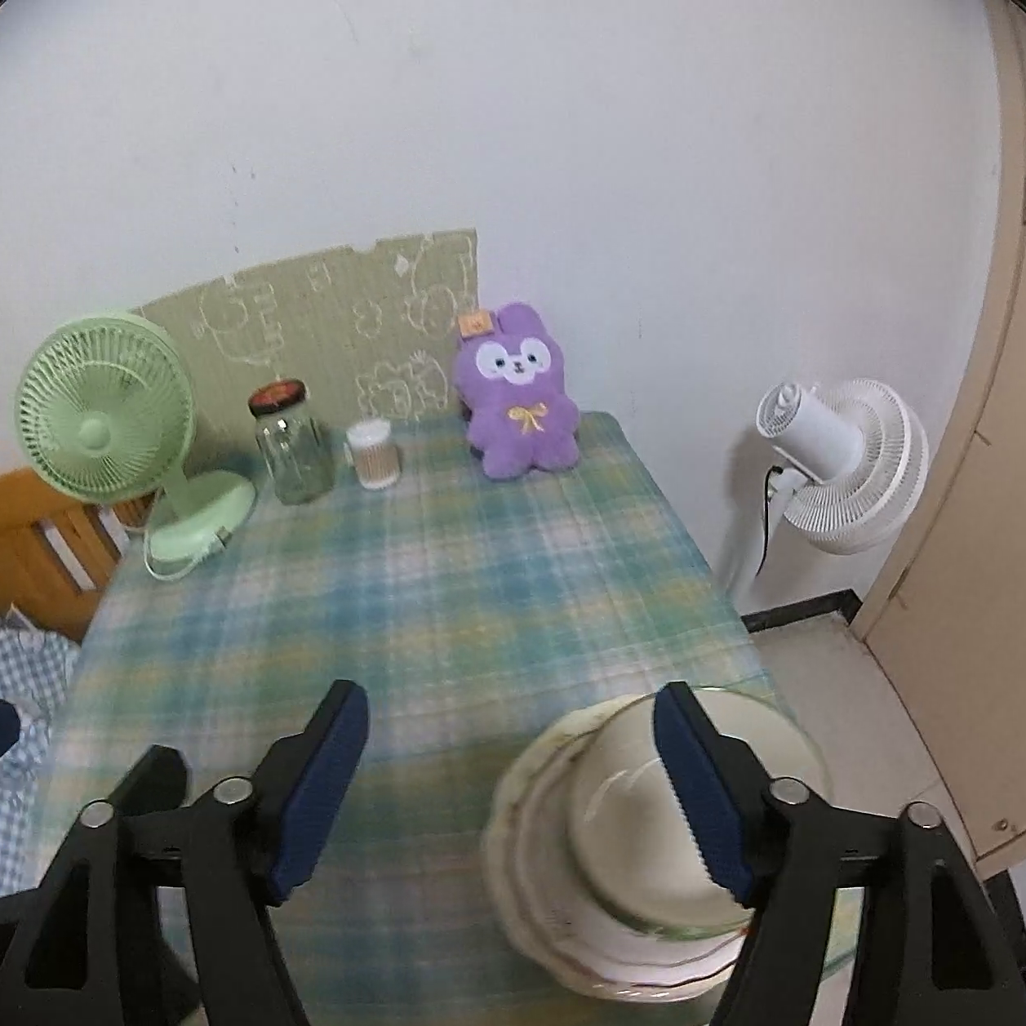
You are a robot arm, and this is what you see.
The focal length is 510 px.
Suppose the image were accidentally flipped horizontally. Would the white floor fan at pixel 850,484 then show up to the right or left of the purple plush rabbit at pixel 505,370?
Answer: Left
Suppose this photo were printed on window glass so it reads correctly from indoors. Seen from indoors, is the purple plush rabbit at pixel 505,370 to the left or right of the white floor fan at pixel 850,484?
Answer: Left
